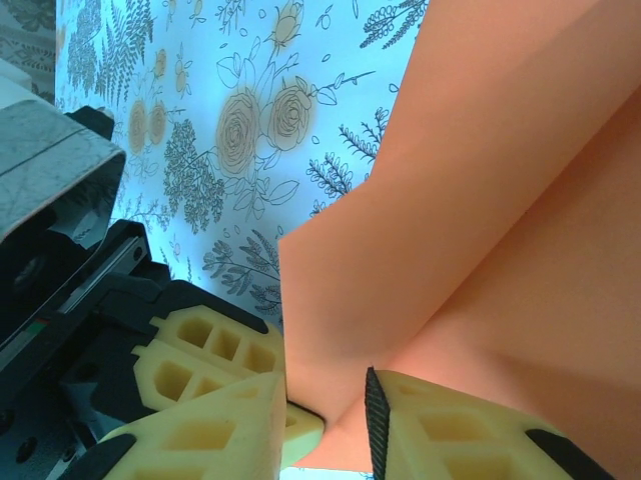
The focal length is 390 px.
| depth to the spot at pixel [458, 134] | 7.2 cm |
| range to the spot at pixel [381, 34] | 12.5 cm |
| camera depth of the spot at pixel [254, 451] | 5.8 cm |
